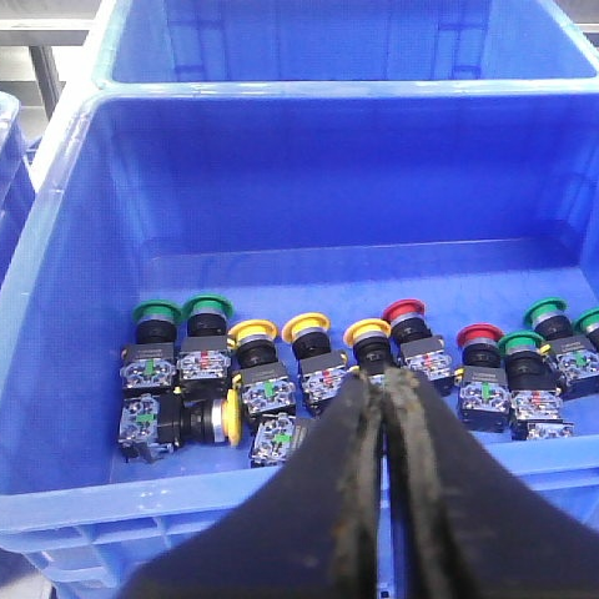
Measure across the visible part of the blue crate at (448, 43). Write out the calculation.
True span ≈ 42.7 cm
Edge pixels: (102, 46), (592, 46)
Span in the image = 592 - 102 = 490 px
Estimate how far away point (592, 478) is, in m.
0.28
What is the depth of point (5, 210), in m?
0.39
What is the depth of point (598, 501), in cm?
30.1
